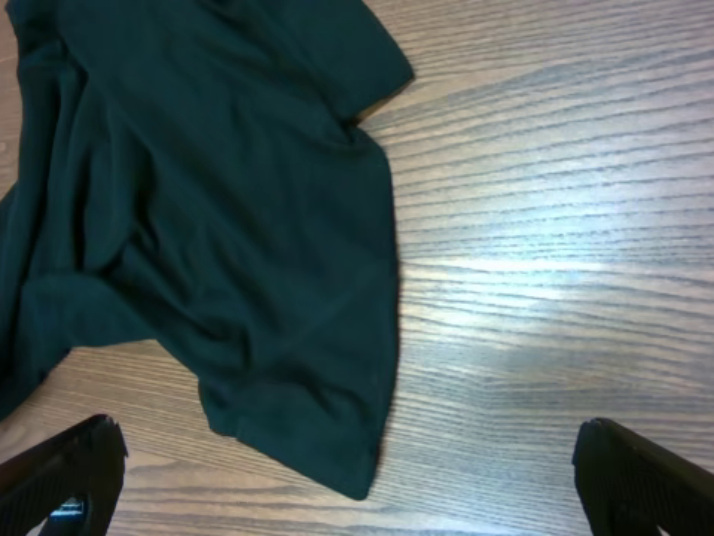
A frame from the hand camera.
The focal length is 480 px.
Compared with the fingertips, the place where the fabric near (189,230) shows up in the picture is higher.
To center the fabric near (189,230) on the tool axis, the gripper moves 0.128 meters left and 0.062 meters down.
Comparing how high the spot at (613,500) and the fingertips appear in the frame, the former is lower.
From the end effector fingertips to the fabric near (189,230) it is 0.320 meters.
